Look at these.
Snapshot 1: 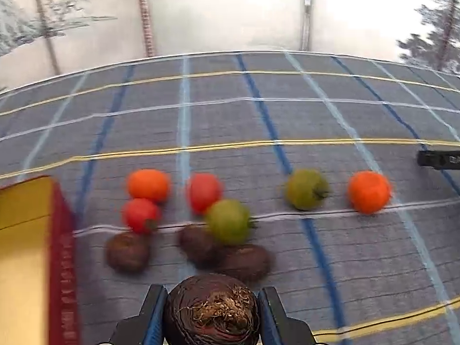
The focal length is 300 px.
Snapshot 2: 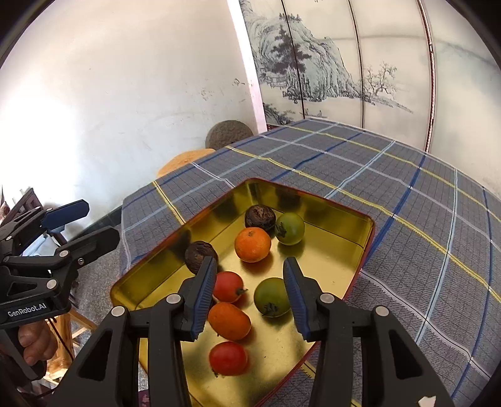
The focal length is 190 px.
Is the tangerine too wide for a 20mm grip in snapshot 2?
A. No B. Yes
B

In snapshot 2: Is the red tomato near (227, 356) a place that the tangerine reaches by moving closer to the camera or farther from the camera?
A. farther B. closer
B

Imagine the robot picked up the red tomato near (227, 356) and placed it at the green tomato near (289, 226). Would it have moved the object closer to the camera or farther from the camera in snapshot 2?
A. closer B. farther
B

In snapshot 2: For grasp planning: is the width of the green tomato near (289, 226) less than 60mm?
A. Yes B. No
A

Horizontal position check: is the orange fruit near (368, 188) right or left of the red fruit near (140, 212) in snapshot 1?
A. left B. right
B

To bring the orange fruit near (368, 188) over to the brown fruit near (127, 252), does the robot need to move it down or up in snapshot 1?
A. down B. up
A

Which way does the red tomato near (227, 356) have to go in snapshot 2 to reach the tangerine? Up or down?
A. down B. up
B

